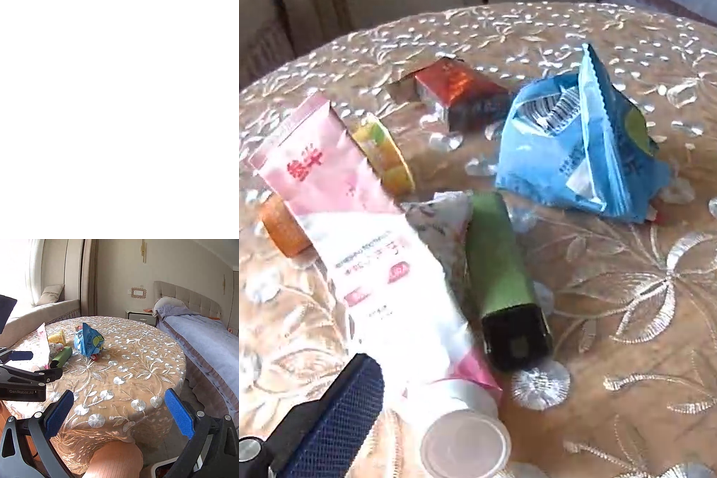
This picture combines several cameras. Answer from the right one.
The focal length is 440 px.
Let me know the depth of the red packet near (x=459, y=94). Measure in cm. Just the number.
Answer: 29.7
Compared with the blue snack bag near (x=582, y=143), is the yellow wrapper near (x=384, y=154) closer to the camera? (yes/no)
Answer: No.
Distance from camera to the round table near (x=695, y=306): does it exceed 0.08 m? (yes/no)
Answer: Yes.
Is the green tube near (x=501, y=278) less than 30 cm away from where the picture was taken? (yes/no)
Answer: Yes.
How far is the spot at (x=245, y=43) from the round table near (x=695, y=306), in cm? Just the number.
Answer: 112.0
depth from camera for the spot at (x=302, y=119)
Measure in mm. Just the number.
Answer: 152
